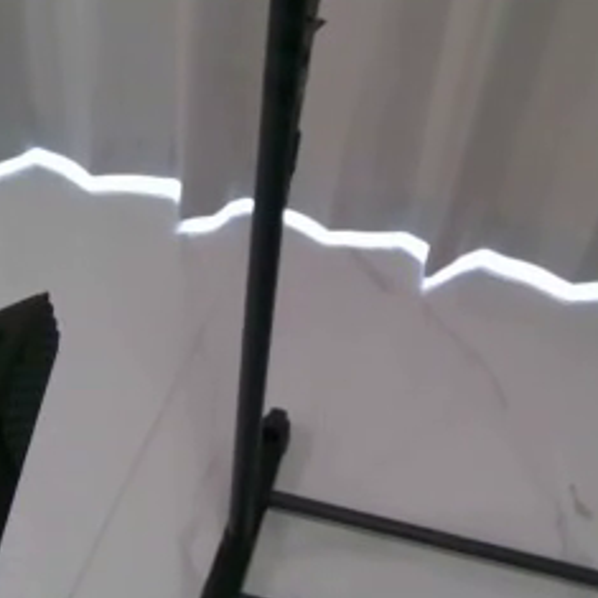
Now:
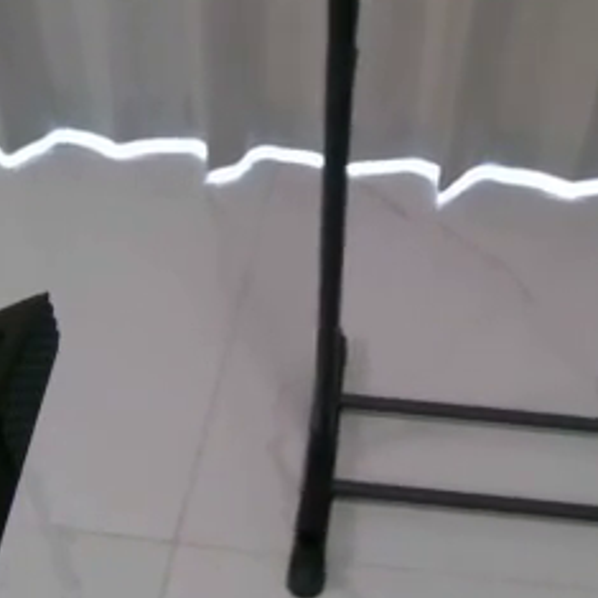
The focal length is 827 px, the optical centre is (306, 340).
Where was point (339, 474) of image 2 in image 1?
[248, 586]
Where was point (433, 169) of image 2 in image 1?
[423, 247]
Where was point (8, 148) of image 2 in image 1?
out of view
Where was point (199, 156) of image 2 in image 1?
[173, 200]
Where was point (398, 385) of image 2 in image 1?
[336, 488]
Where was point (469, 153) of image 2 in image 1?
[464, 236]
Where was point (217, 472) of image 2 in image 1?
[114, 564]
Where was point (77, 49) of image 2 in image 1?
[64, 69]
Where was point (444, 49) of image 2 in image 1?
[448, 121]
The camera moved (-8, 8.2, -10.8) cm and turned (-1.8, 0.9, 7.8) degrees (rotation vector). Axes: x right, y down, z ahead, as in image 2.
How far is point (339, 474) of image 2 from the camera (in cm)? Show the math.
Same point in image 1: (248, 586)
Lens distortion: small
Without the rotation = (248, 586) rotated by (1.8, -0.9, -7.8) degrees = (267, 565)
Disparity in y = 565 - 474 = 91 px
Pixels from centre = 565 - 340 = 225 px
Depth = (focal length × move down - pixels from centre × move ahead) / disparity = (827 × 8.2 - 225 × (-10.8)) / 91 = (6781.4 - (-2430)) / 91 = 9211.4 / 91 = 101.2 cm
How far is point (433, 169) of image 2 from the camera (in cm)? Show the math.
Same point in image 1: (423, 247)
Lens distortion: small
Without the rotation = (423, 247) rotated by (1.8, -0.9, -7.8) degrees = (395, 207)
Disparity in x = 395 - 433 = -38 px
Pixels from centre = 395 - 306 = 89 px
Depth = (focal length × move right - pixels from centre × move ahead) / disparity = (827 × (-8) - 89 × (-10.8)) / (-38) = (-6616 - (-961.2)) / (-38) = -5654.8 / (-38) = 148.8 cm
